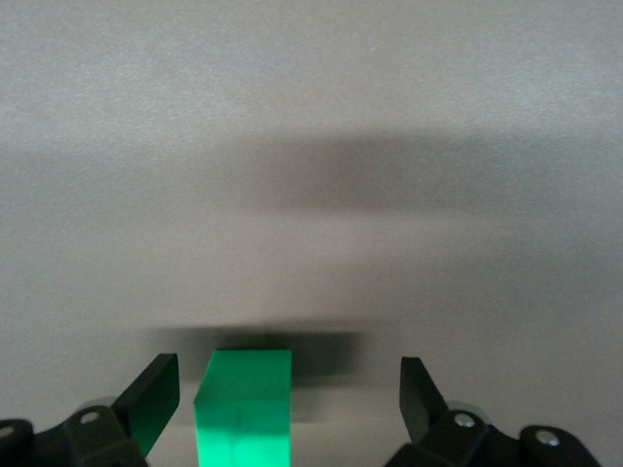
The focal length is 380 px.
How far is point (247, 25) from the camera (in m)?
0.138
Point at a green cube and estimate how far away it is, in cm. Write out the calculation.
Location: (243, 404)
Edge pixels: (195, 408), (290, 408)
Span in the image = 290 - 195 = 95 px
Real span ≈ 3.4 cm
Distance = focal length · real span / span in the image = 380 · 3.4 / 95 = 13.6 cm
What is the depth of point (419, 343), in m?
0.173
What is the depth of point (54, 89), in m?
0.143
